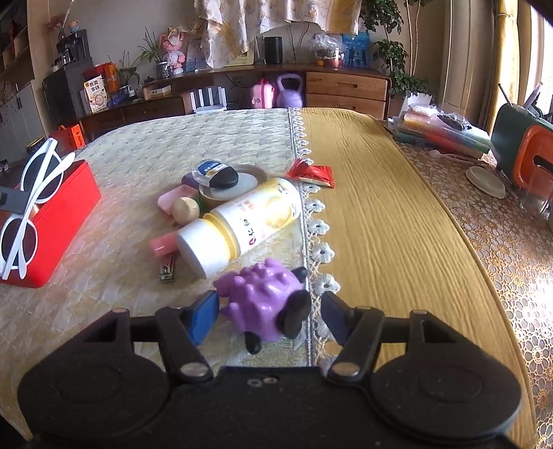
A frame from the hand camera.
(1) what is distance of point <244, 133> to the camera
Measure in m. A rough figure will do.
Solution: 0.45 metres
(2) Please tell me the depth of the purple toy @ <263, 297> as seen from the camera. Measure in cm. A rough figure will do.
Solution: 13 centimetres
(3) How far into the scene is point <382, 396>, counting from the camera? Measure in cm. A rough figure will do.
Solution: 4 centimetres
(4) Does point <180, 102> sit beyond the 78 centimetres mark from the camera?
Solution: yep
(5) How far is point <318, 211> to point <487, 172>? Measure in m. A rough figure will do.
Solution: 0.35 metres
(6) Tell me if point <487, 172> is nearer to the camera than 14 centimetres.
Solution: nope
